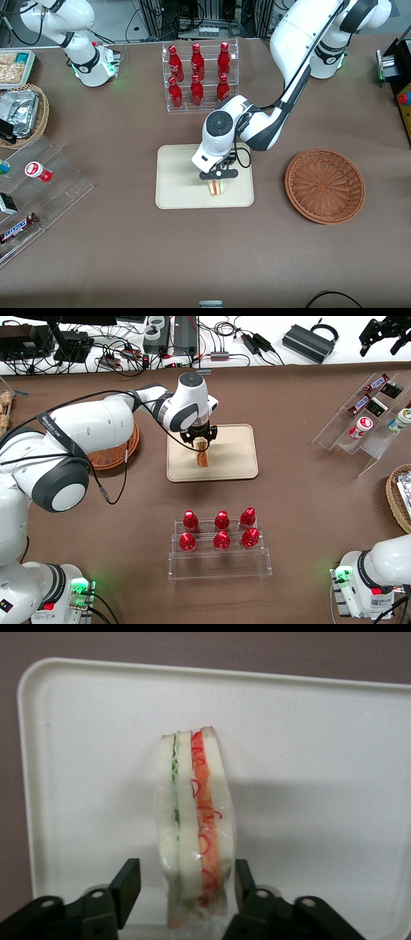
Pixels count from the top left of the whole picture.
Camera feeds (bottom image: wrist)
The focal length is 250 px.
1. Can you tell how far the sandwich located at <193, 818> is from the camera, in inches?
About 6.0 inches
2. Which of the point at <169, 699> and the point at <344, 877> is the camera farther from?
The point at <344, 877>
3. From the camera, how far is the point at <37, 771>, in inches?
About 8.7 inches
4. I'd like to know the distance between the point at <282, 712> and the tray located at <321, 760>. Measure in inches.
About 2.3 inches
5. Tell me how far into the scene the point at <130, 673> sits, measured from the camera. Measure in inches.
About 8.2 inches
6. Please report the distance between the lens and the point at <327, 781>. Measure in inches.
About 9.2 inches
